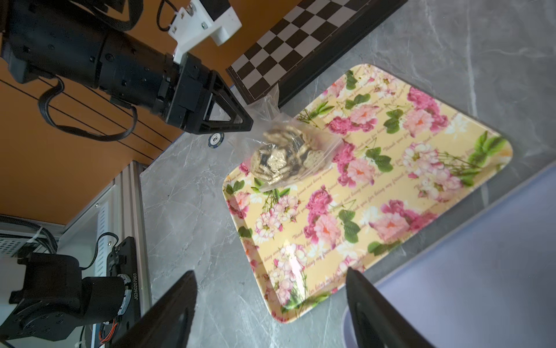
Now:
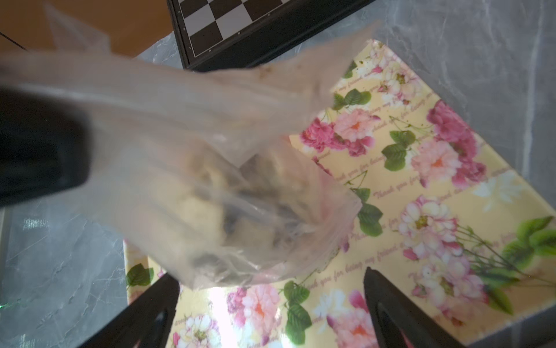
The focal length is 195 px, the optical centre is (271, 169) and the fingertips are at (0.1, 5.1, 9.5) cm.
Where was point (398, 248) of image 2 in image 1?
[404, 174]
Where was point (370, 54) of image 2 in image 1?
[364, 72]
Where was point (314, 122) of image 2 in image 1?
[336, 119]
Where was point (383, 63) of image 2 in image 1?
[373, 75]
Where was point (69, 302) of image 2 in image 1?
[198, 264]
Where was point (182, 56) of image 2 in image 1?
[246, 100]
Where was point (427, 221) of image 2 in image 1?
[419, 155]
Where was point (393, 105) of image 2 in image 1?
[385, 97]
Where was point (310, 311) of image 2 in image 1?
[358, 222]
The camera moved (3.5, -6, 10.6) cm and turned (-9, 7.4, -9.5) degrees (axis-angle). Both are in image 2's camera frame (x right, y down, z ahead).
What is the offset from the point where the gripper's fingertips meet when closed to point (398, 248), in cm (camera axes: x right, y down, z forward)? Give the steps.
Match in image 1: (404, 174)
Lens distortion: small
Corrected for the turn = (404, 174) rotated by (9, -7.4, 9.5) degrees = (370, 162)
Disparity in y = 162 - 248 = -86 px
Pixels from centre = 162 - 169 = -7 px
Depth = (focal length * move down - pixels from centre * move ahead) / disparity = (195 * (-6) - (-7) * 10.6) / (-86) = (-1170 - (-74.2)) / (-86) = -1095.8 / (-86) = 12.7 cm
Right of the camera ≈ 8.3 cm
Down from the camera ≈ 4.8 cm
From the fingertips = (right, down, depth) - fingertips = (8.3, 4.8, 12.7) - (0.1, 5.1, 9.5) = (8.2, -0.3, 3.2) cm
Between the fingers? no
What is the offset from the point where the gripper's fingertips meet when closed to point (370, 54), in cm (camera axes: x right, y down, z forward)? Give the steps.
Match in image 1: (364, 72)
Lens distortion: small, but non-square pixels can throw off triangulation
Depth by eye ≈ 18.7 cm
Right of the camera ≈ 9.5 cm
Down from the camera ≈ -10.3 cm
From the fingertips = (right, down, depth) - fingertips = (9.5, -10.3, 18.7) - (0.1, 5.1, 9.5) = (9.4, -15.4, 9.2) cm
Between the fingers? no
